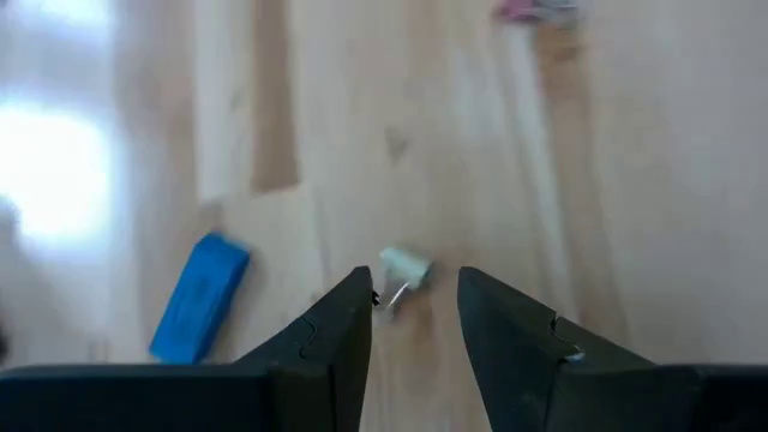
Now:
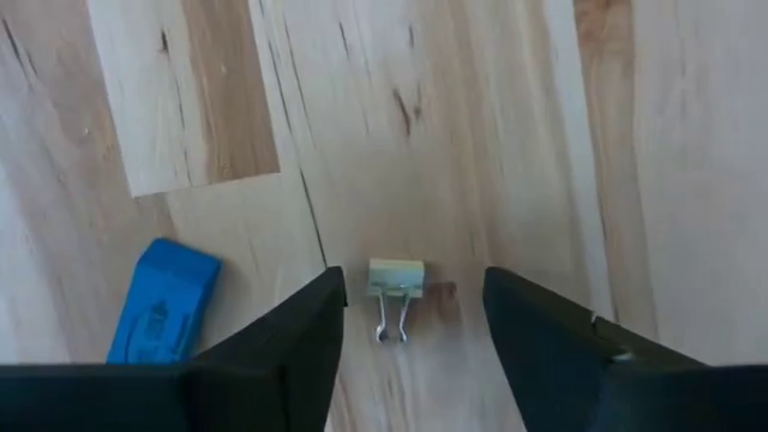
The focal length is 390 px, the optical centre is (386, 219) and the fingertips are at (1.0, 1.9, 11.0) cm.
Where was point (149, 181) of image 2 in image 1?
[213, 192]
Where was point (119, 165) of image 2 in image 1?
[197, 180]
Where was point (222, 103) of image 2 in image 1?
[268, 139]
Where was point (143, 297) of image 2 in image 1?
[192, 275]
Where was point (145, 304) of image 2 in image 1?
[193, 280]
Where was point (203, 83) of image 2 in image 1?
[257, 125]
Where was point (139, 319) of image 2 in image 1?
[187, 291]
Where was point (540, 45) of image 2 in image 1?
[505, 91]
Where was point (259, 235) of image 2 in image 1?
[280, 233]
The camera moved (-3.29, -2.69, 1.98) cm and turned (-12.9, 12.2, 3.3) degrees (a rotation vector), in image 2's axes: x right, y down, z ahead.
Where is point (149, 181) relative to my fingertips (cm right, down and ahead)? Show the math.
Same point in image 1: (213, 192)
Lens distortion: small
Corrected for the turn = (213, 192) rotated by (12.9, -12.2, -3.3) degrees = (86, 105)
Disparity in y = 105 - 181 = -76 px
Pixels from centre = 105 - 219 = -114 px
Depth = (focal length * move down - pixels from centre * move ahead) / disparity = (390 * (-2.69) - (-114) * 1.98) / (-76) = (-1049.1 - (-225.72)) / (-76) = -823.38 / (-76) = 10.8 cm
Right of the camera = (x - centre x) * depth / focal length = (149 - 386) * 10.8 / 390 = -6.6 cm
Down from the camera = (y - centre y) * depth / focal length = (181 - 219) * 10.8 / 390 = -1.1 cm
From the fingertips = (right, down, depth) - fingertips = (-6.6, -1.1, 10.8) - (1.0, 1.9, 11.0) = (-7.6, -3.0, -0.2) cm
If I closed now, would that point be between the fingertips? no
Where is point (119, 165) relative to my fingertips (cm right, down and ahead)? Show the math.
Same point in image 1: (197, 180)
Lens distortion: small
Corrected for the turn = (197, 180) rotated by (12.9, -12.2, -3.3) degrees = (61, 91)
Disparity in y = 91 - 165 = -74 px
Pixels from centre = 91 - 219 = -128 px
Depth = (focal length * move down - pixels from centre * move ahead) / disparity = (390 * (-2.69) - (-128) * 1.98) / (-74) = (-1049.1 - (-253.44)) / (-74) = -795.66 / (-74) = 10.8 cm
Right of the camera = (x - centre x) * depth / focal length = (119 - 386) * 10.8 / 390 = -7.4 cm
Down from the camera = (y - centre y) * depth / focal length = (165 - 219) * 10.8 / 390 = -1.5 cm
From the fingertips = (right, down, depth) - fingertips = (-7.4, -1.5, 10.8) - (1.0, 1.9, 11.0) = (-8.4, -3.4, -0.2) cm
If I closed now, would that point be between the fingertips? no
